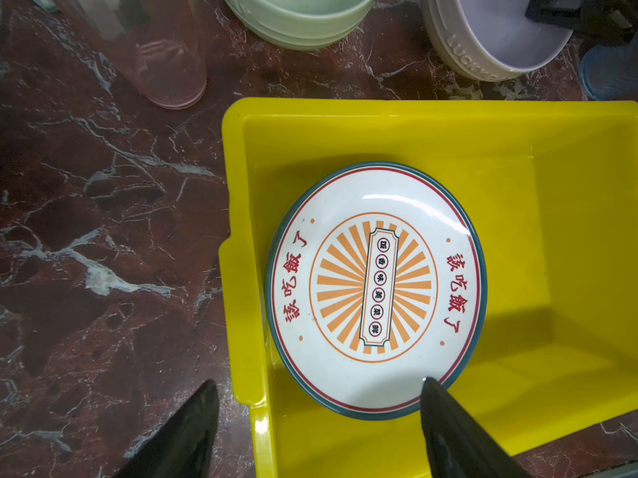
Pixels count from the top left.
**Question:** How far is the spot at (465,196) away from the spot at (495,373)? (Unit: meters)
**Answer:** 0.177 meters

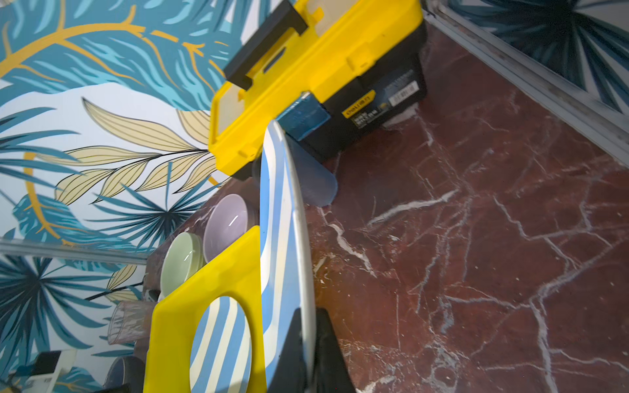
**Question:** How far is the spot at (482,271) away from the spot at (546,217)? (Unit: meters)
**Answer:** 0.082 meters

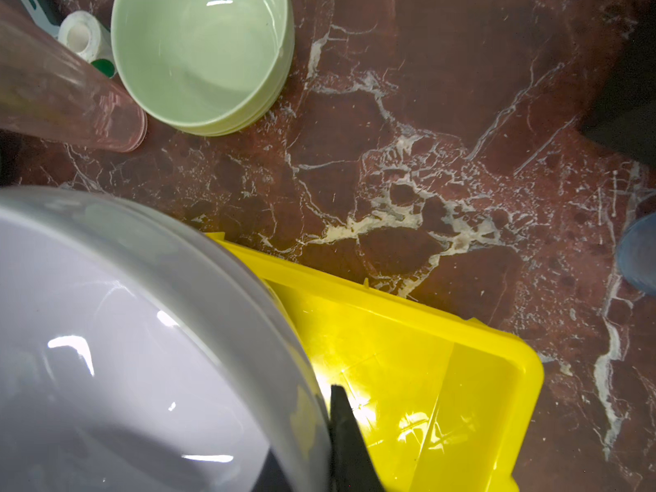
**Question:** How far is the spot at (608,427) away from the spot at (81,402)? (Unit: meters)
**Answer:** 0.390 meters

